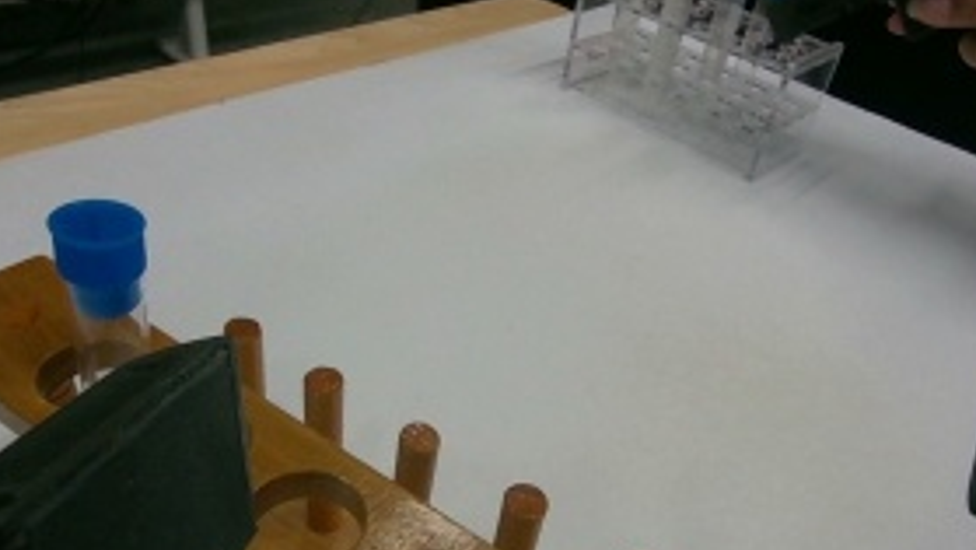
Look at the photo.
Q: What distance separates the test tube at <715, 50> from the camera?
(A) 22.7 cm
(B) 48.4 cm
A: (B)
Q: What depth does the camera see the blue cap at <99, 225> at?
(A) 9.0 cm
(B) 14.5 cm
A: (B)
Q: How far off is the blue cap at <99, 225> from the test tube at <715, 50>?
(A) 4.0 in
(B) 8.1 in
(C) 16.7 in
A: (C)
